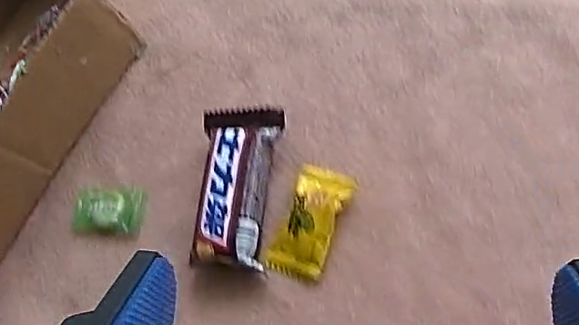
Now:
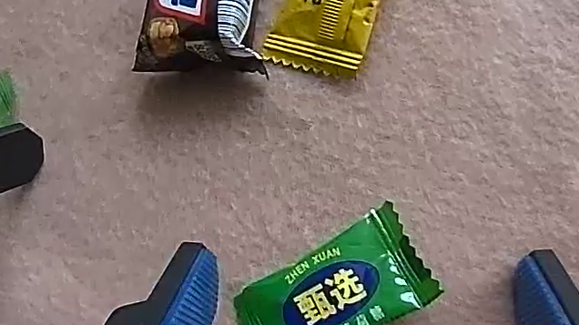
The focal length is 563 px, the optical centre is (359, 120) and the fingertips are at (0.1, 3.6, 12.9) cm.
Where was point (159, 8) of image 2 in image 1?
[202, 236]
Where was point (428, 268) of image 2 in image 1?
out of view
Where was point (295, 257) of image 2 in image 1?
out of view
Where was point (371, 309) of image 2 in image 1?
out of view
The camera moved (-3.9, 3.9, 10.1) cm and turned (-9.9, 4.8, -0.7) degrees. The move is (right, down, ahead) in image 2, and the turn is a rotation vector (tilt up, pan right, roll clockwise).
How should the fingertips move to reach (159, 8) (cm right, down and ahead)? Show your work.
Same point in image 1: (202, 236)
Lens distortion: too large to triangulate
Depth by eye ≈ 14.3 cm
Right of the camera ≈ -5.4 cm
Down from the camera ≈ -3.0 cm
Offset = (right, down, depth) - fingertips = (-5.4, -3.0, 14.3) - (0.1, 3.6, 12.9) = (-5.5, -6.6, 1.4) cm
Is that point where the fingertips would close? no
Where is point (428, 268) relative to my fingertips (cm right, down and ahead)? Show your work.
Same point in image 1: out of view, so can't triangulate
Depth by eye ≈ 13.0 cm
Right of the camera = (x - centre x) * depth / focal length = (428 - 359) * 13.0 / 563 = 1.6 cm
Down from the camera = (y - centre y) * depth / focal length = (268 - 120) * 13.0 / 563 = 3.4 cm
Offset = (right, down, depth) - fingertips = (1.6, 3.4, 13.0) - (0.1, 3.6, 12.9) = (1.5, -0.2, 0.1) cm
Is that point where the fingertips would close? yes
